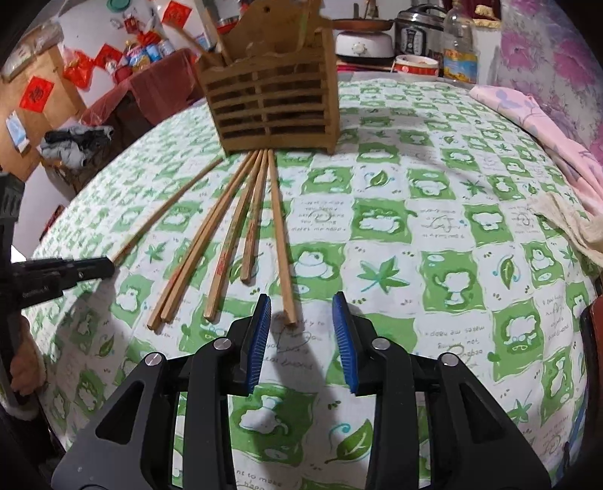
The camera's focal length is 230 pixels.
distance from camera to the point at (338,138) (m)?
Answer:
0.256m
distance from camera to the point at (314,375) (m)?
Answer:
0.104m
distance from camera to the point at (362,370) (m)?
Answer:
0.065m
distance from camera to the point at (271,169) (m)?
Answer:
0.224m
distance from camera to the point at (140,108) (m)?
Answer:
1.179m
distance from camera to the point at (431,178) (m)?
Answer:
0.184m
